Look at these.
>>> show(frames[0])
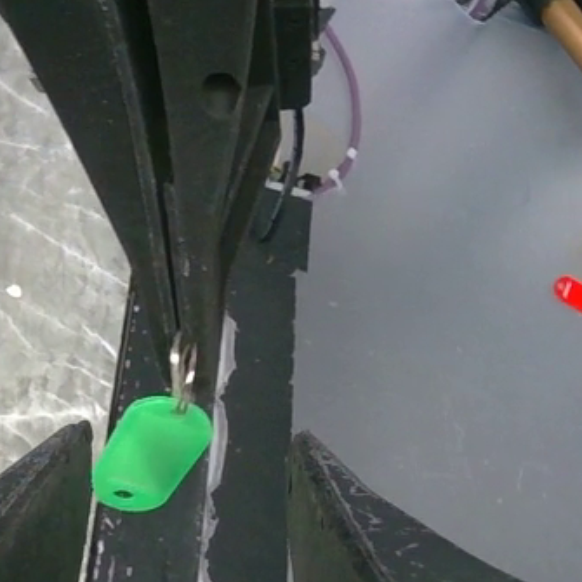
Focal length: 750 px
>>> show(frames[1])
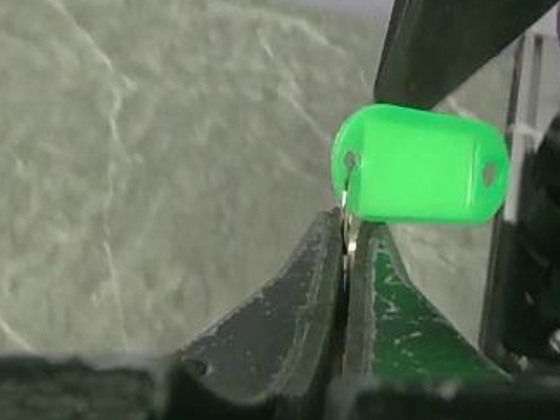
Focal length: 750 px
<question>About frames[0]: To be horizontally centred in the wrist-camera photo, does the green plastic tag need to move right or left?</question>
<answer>Right</answer>
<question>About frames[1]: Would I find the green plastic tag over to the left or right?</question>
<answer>Right</answer>
